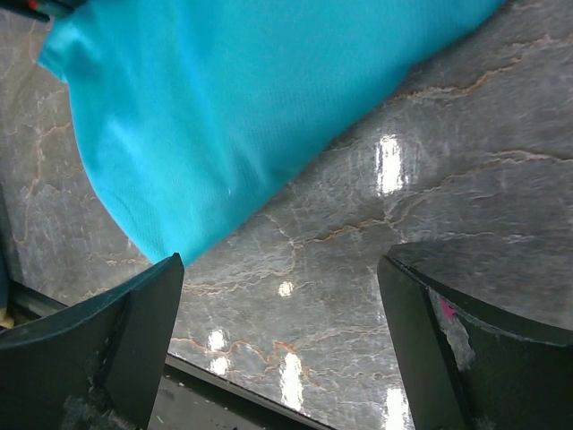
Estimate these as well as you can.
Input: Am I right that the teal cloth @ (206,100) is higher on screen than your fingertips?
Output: yes
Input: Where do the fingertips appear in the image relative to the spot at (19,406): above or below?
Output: above
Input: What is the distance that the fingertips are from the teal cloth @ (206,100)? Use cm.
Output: ~7.5 centimetres
